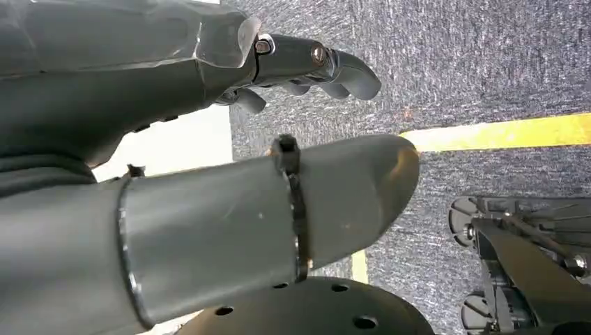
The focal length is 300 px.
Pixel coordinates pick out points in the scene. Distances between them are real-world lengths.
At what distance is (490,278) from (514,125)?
29.9 centimetres

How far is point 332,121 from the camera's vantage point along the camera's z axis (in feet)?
2.449

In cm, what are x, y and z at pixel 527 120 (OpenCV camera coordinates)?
(34.9, -7.5, 45.3)

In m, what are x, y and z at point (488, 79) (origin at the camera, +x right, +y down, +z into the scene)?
(0.309, -0.147, 0.486)

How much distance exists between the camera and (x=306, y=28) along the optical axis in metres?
0.780

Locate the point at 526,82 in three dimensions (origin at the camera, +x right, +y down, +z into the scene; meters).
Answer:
(0.345, -0.132, 0.451)

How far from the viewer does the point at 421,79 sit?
56.9cm

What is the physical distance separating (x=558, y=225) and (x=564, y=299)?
0.284 metres

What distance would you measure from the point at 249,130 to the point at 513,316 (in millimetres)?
899

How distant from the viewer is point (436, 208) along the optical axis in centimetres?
57.2

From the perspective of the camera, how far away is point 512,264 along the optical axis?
27.3cm

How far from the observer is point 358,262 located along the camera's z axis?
72.8 cm

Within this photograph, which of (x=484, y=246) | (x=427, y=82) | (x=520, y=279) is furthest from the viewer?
(x=427, y=82)

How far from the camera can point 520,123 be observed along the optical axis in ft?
1.513

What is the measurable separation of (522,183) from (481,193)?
0.201 feet

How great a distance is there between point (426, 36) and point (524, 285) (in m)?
0.470

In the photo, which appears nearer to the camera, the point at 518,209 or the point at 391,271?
the point at 518,209

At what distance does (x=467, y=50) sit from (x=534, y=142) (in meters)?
0.185

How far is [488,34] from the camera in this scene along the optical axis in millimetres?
480

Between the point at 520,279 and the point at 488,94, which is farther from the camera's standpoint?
the point at 488,94

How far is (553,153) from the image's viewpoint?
1.426ft

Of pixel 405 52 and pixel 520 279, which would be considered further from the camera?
pixel 405 52

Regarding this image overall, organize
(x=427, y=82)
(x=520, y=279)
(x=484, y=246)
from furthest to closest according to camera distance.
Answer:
(x=427, y=82) → (x=484, y=246) → (x=520, y=279)
